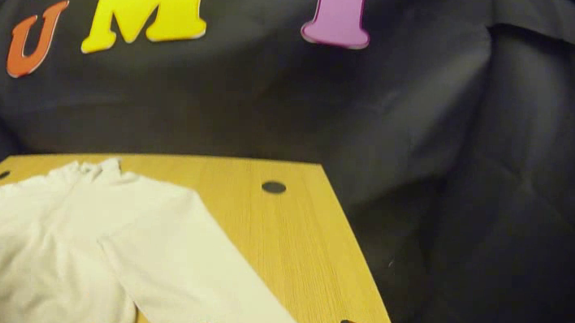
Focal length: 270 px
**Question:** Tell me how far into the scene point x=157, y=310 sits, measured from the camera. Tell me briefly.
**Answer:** Close to 0.206 m.

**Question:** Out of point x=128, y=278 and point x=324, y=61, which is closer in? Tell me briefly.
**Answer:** Point x=128, y=278 is in front.

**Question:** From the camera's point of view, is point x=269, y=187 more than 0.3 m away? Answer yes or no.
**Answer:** Yes

